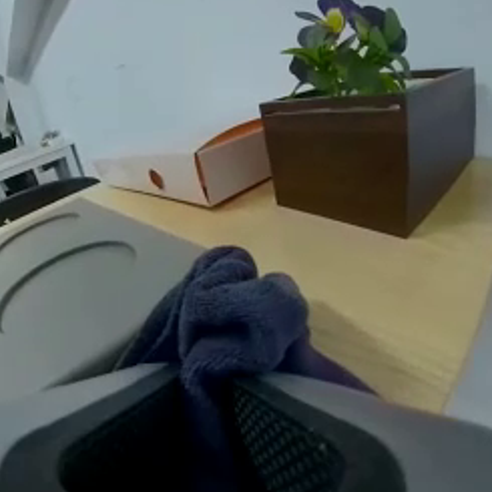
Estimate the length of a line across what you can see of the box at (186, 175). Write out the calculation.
True span ≈ 5.9 cm
Edge pixels: (180, 149), (194, 204)
Span in pixels = √((194 - 180)² + (204 - 149)²) = 57 px
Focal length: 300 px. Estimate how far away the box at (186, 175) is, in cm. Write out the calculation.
Depth = focal length × true span / span in pixels = 300 × 5.9 / 57 = 31.1 cm
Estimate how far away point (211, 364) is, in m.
0.097
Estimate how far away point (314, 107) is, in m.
0.204
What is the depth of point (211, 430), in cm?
9.5
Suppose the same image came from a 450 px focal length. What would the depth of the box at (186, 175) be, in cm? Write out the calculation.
Depth = focal length × true span / span in pixels = 450 × 5.9 / 57 = 46.6 cm
